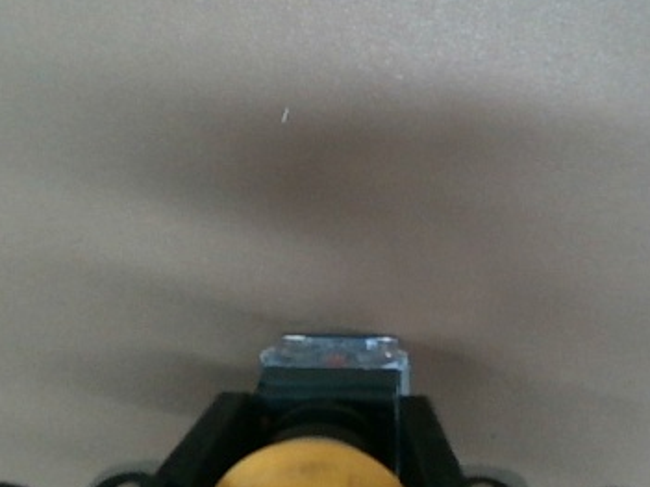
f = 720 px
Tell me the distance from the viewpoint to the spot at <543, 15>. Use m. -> ~0.170 m.
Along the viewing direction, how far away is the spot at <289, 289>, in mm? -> ~196 mm.
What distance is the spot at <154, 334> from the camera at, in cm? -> ~20.3 cm.
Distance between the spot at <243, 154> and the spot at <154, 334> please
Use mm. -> ~56 mm.
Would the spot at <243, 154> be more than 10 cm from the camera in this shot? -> Yes.
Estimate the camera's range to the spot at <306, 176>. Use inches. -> ~7.4 in.
